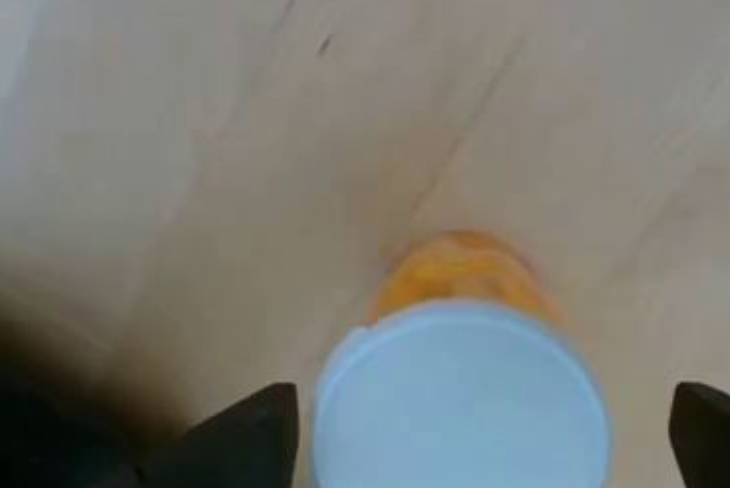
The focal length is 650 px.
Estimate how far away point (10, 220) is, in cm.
15.8
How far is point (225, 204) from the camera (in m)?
0.153
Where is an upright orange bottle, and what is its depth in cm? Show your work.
Pixel: (460, 407)
Edge pixels: (318, 484), (572, 350)
Size in pixels = √((572 − 318)² + (484 − 350)²) = 287 px
Real size ≈ 4.1 cm
Depth = focal length × real size ÷ size in pixels = 650 × 4.1 ÷ 287 = 9.3 cm
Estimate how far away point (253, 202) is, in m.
0.152
